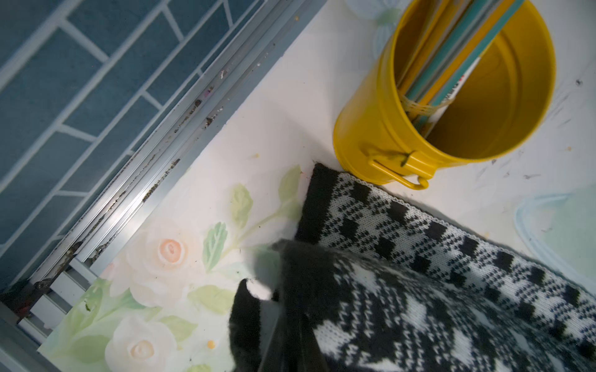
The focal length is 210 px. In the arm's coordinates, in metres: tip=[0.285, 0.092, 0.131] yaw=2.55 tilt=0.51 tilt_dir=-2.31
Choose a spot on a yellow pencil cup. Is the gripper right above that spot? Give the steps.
Yellow pencil cup: pixel (493, 115)
Spot straight below the gripper: (282, 254)
Gap right in the image ≈ 0.136 m
Gap up in the image ≈ 0.104 m
Image right, in the arm's axes = (cos(yaw), sin(yaw)) = (cos(2.55), sin(2.55)) = (-0.830, 0.558)
Image up, in the arm's axes = (-sin(yaw), cos(yaw)) = (-0.558, -0.830)
Move = gap right · image right + gap up · image up = 0.136 · (-0.830, 0.558) + 0.104 · (-0.558, -0.830) = (-0.171, -0.010) m
Goal = tip + move = (0.285, 0.092) + (-0.171, -0.010) = (0.114, 0.082) m
Distance to move = √((-0.171)² + (-0.010)²) = 0.171 m
Lined up (within 0.02 m)? 0.171 ≥ 0.02, so no
